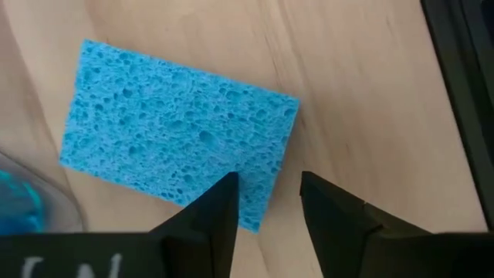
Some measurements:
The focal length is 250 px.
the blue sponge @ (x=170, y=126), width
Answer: 6.0 centimeters.
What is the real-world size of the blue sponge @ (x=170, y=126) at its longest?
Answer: 10.1 centimeters.
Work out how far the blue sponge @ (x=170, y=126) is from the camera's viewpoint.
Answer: 11.2 centimeters.
